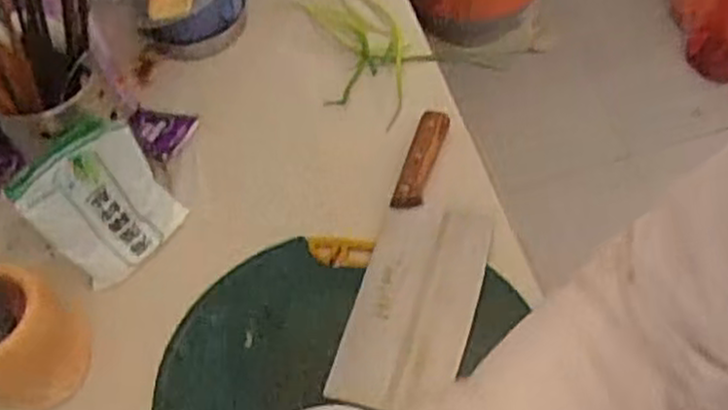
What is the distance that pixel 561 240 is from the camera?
1.670 metres

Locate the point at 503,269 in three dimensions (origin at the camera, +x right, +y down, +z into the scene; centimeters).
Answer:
(12.7, 5.9, 69.2)

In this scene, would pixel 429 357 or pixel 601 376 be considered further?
pixel 429 357

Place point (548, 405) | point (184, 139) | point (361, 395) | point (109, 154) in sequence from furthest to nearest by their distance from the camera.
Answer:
point (184, 139) > point (109, 154) > point (361, 395) > point (548, 405)

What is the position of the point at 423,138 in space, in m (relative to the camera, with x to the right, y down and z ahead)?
(0.060, -0.065, 0.769)

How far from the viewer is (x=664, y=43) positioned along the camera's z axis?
176.5 centimetres

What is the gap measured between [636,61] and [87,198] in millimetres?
1383

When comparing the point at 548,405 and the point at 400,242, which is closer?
the point at 548,405

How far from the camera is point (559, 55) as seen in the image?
1747mm

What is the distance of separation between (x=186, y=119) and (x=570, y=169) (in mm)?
1061

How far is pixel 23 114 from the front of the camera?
65.8 cm

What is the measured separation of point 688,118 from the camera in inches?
66.31

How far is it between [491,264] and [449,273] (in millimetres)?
40

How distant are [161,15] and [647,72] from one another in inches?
49.64

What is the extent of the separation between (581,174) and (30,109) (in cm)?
126.3

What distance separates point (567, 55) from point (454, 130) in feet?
3.517

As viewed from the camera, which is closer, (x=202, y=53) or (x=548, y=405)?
(x=548, y=405)

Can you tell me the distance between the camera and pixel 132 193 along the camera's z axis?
0.734 m

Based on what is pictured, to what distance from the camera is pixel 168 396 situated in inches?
26.32

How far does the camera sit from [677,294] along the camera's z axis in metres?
0.334

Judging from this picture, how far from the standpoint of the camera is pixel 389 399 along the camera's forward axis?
627mm

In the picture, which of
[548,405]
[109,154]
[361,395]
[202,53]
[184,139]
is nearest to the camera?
[548,405]

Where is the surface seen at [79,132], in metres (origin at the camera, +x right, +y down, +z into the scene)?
(-0.242, -0.060, 0.686)
